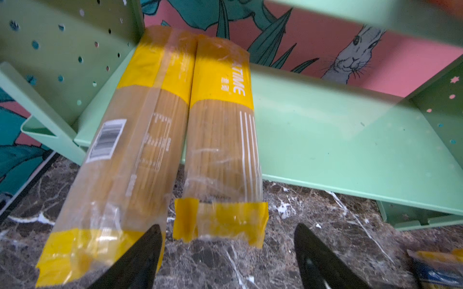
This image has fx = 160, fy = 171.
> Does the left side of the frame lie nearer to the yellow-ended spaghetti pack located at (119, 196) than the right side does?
Yes.
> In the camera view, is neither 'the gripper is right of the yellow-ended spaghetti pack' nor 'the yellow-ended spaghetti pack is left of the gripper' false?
Yes.
